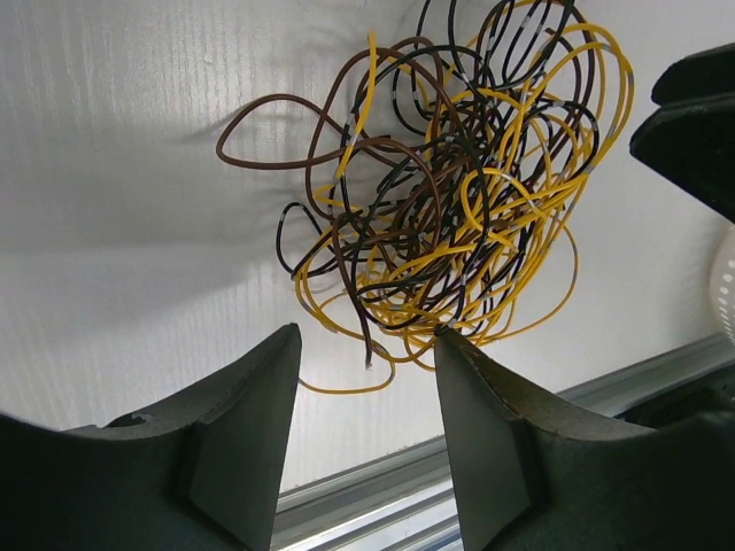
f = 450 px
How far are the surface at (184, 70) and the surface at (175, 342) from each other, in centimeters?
Around 9.4cm.
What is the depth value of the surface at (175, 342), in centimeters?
Somewhere near 17.1cm.
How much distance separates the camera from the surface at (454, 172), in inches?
The depth is 6.2in.
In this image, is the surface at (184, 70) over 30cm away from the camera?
No
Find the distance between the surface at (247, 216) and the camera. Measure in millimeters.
164mm or so.
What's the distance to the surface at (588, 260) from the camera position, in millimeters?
Its depth is about 266mm.
